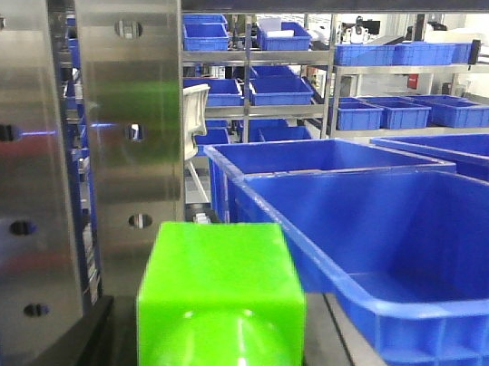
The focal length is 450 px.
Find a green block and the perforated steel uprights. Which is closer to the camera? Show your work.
Green block: pixel (218, 271), depth ≈ 9.5 cm
Perforated steel uprights: pixel (126, 134), depth ≈ 22.8 cm
Comparison: 9.5 < 22.8
Answer: green block
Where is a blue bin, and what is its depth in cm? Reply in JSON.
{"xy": [421, 235], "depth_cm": 67.5}
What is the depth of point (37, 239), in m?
0.241
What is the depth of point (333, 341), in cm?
9.5
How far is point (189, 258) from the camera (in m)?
0.100
